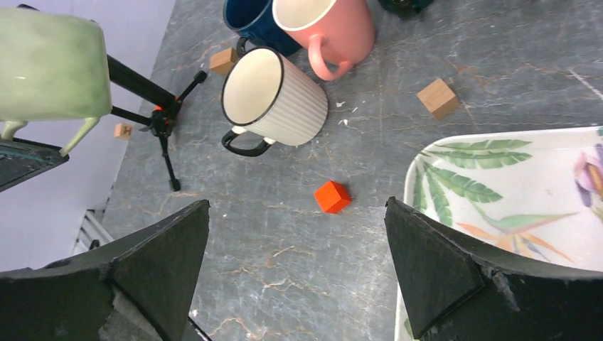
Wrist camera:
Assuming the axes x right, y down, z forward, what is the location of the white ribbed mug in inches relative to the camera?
(-0.2, -3.0, 12.4)
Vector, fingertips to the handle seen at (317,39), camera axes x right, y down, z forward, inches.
(0.7, -5.6, 5.5)
